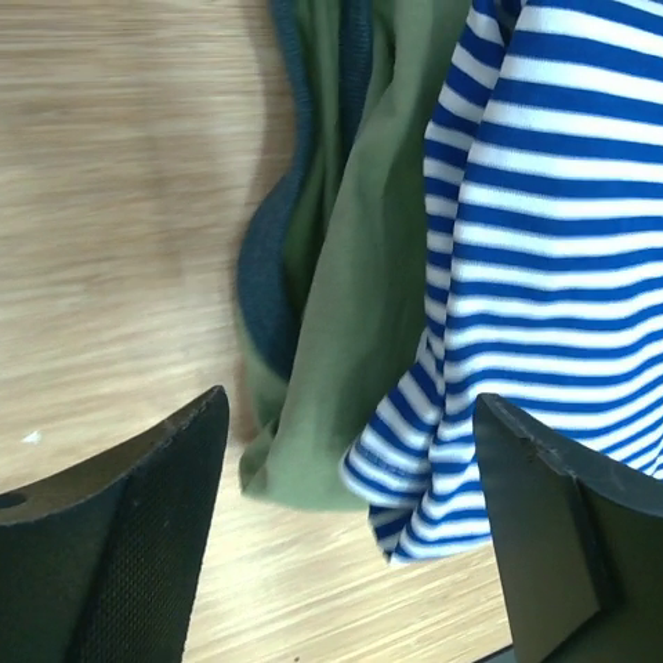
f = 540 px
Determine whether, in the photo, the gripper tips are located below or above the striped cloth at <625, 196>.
below
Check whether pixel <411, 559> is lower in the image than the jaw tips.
yes
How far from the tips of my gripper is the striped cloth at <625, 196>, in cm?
9 centimeters
